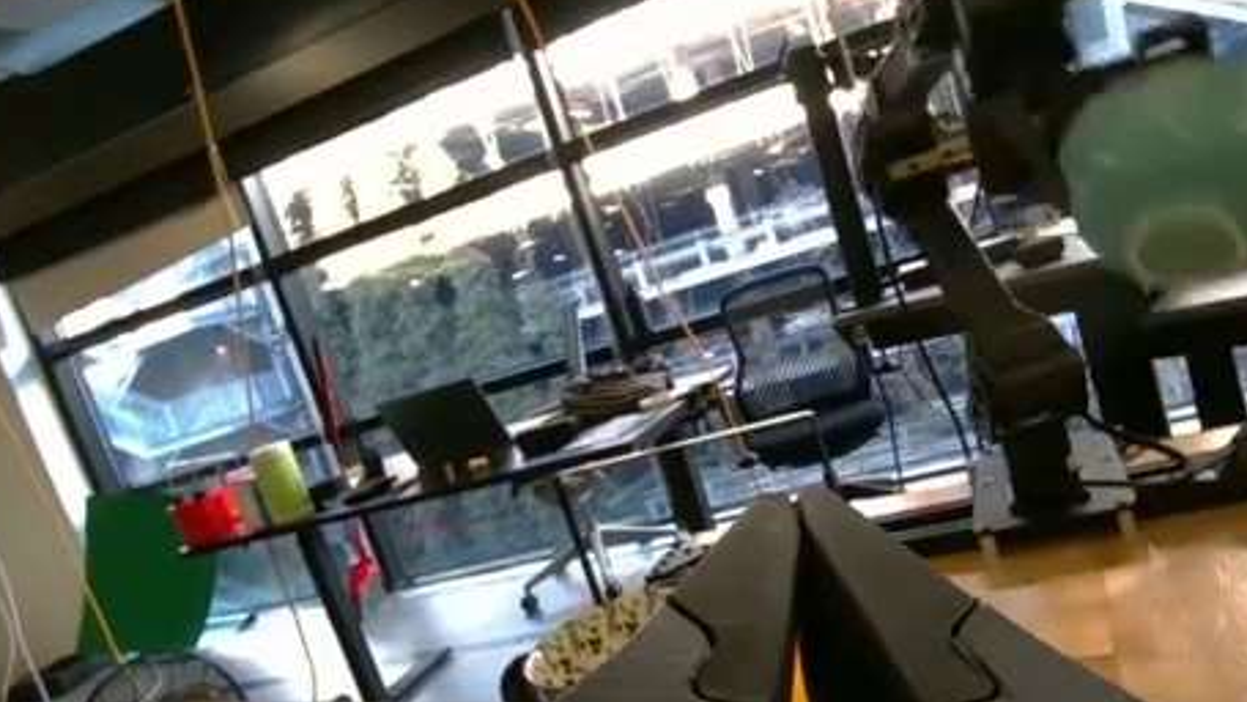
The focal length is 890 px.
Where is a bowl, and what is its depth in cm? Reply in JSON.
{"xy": [596, 632], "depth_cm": 54.5}
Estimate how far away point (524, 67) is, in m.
3.24
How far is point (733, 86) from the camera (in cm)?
313.1
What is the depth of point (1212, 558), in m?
0.60
